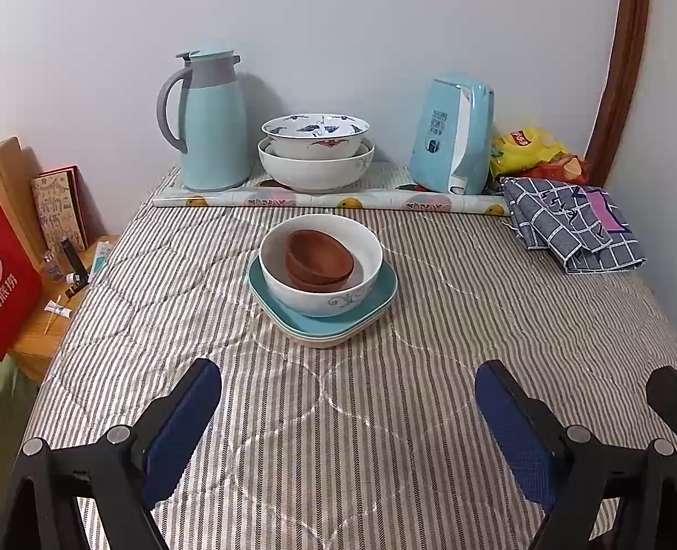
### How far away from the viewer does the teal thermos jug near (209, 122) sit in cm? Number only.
48.3

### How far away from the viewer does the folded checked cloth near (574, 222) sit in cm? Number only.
48.3

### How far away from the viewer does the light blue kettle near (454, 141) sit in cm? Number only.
50.5

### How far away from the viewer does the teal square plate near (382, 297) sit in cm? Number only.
34.9

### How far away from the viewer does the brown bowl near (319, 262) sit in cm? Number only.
35.6

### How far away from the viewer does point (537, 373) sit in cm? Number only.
31.8

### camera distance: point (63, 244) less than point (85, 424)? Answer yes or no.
No.

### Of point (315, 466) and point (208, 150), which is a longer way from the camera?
point (208, 150)

